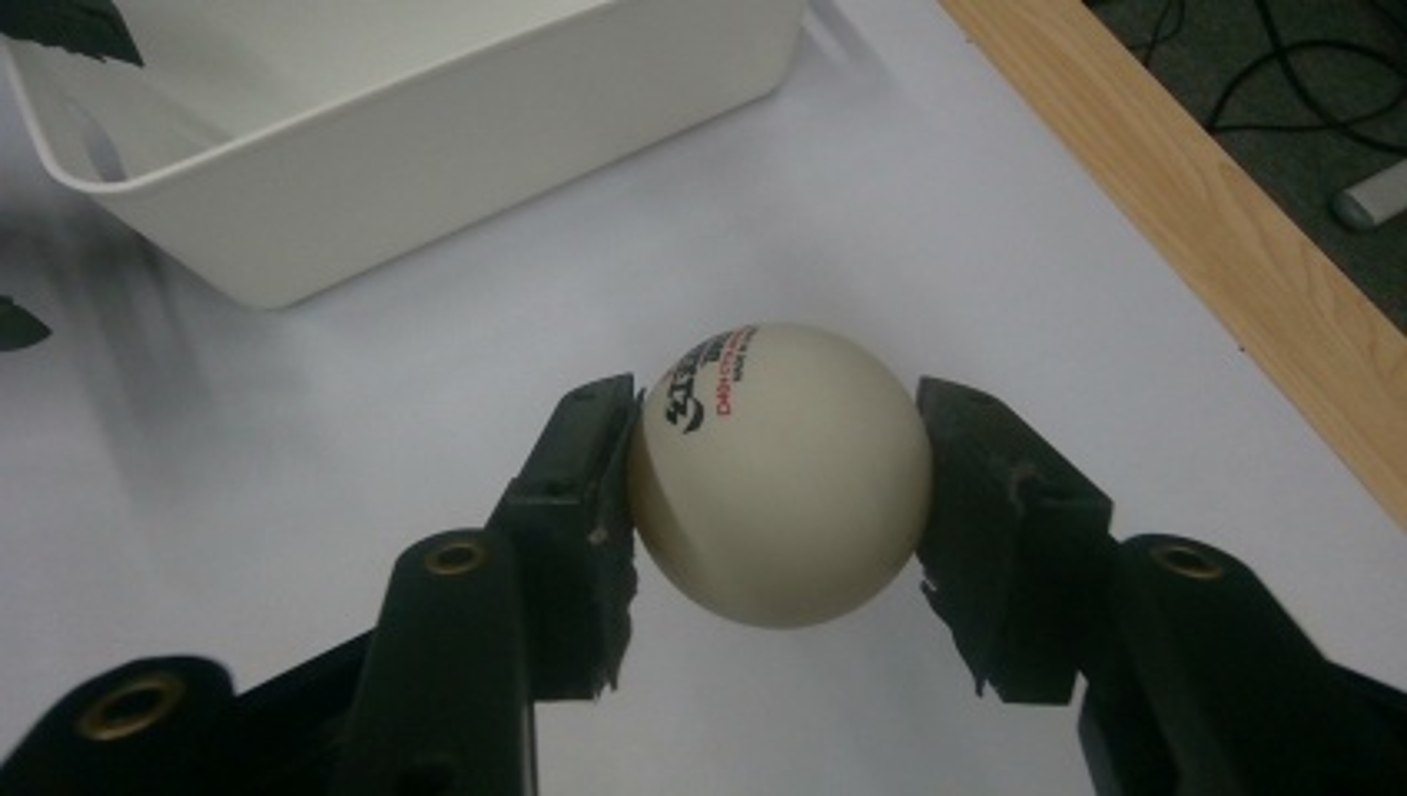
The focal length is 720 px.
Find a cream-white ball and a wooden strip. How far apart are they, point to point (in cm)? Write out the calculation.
Cream-white ball: at (781, 475), depth ≈ 8.0 cm
Wooden strip: at (1196, 233), depth ≈ 35.9 cm
Offset in the image plane ≈ 25.6 cm
Depth offset = 35.9 − 8.0 = 27.9 cm
Straight-line distance = √(offset in the image plane² + depth offset²) = √(25.6² + 27.9²) = 37.9 cm
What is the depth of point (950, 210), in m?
0.334
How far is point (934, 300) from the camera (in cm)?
31.8
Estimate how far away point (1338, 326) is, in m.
0.347
